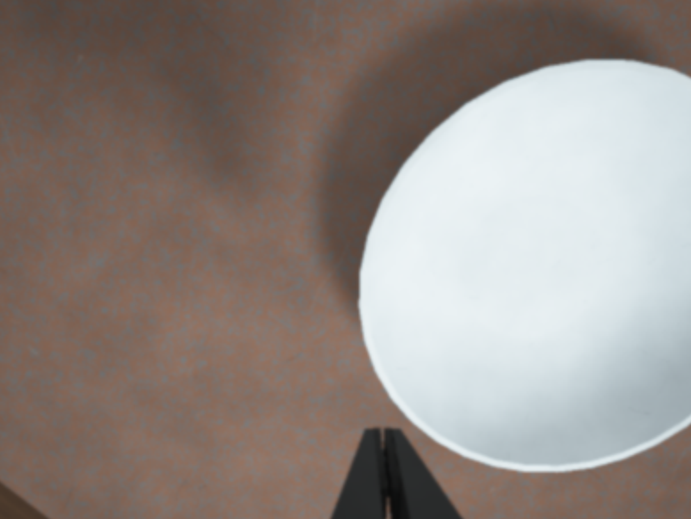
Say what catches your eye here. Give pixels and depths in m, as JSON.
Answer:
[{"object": "bowl", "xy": [576, 265], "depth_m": 0.224}]

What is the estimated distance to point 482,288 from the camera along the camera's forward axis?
8.92 inches

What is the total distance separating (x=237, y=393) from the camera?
0.245 m

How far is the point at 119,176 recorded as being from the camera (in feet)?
0.715

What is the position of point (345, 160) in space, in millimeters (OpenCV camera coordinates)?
(0, -48, 216)

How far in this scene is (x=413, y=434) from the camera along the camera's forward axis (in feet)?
0.822

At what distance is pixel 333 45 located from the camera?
0.673 ft

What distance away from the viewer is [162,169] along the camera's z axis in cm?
21.7

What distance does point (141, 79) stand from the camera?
208mm

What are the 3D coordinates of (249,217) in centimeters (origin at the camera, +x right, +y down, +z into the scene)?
(-5.0, -2.1, 22.2)

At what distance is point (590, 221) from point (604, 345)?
2.65 inches

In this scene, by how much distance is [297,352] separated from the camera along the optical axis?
0.784 feet
